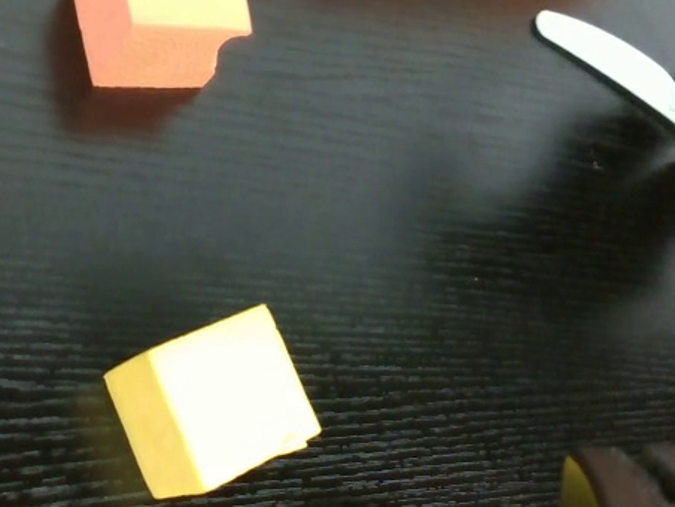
[request] Is the spot at pixel (93, 99) more in the foreground than the spot at pixel (595, 270)? (yes/no)
[reply] yes
[request] What's the z-distance of the spot at pixel (27, 364) from the camera?
[reply] In this image, the depth of the spot at pixel (27, 364) is roughly 23.1 centimetres.
[request] Is distance camera to the spot at pixel (625, 394) smaller than 40 centimetres? (yes/no)
[reply] yes
[request] Give me the range from the camera to the spot at pixel (191, 324).
[reply] The distance from the camera to the spot at pixel (191, 324) is 25.9 centimetres.
[request] How far away does the spot at pixel (240, 243) sit from the point where this was shot?
[reply] The spot at pixel (240, 243) is at a depth of 27.7 centimetres.
